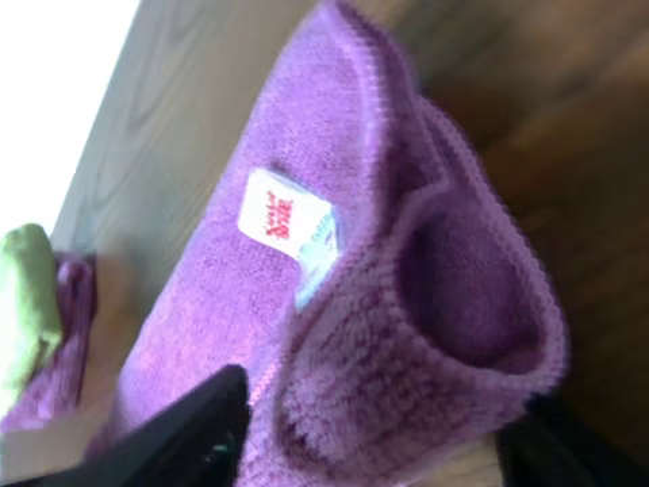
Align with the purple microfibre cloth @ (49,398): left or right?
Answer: Left
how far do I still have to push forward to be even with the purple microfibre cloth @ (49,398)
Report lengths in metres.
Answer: 0.201 metres
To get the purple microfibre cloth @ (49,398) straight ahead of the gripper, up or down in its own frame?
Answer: Down
